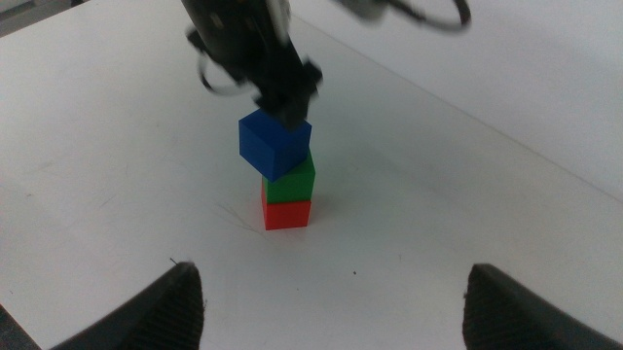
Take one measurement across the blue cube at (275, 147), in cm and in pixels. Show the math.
Physical span ≈ 7.1 cm
Edges: (239, 138), (306, 156)
Span in pixels = sqrt((306 - 239)^2 + (156 - 138)^2) = 69 px
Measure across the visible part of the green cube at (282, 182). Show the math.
Physical span ≈ 5.4 cm
Edges: (264, 186), (314, 175)
Span in pixels = sqrt((314 - 264)^2 + (186 - 175)^2) = 51 px
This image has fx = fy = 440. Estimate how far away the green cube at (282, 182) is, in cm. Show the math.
Distance = focal length * physical span / span in pixels = 440 * 5.4 / 51 = 46.6 cm
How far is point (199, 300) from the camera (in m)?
0.12
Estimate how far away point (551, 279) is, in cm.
52.5
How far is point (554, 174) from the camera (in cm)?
63.7
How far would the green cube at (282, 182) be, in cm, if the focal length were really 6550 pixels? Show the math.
Distance = focal length * physical span / span in pixels = 6550 * 5.4 / 51 = 693.5 cm
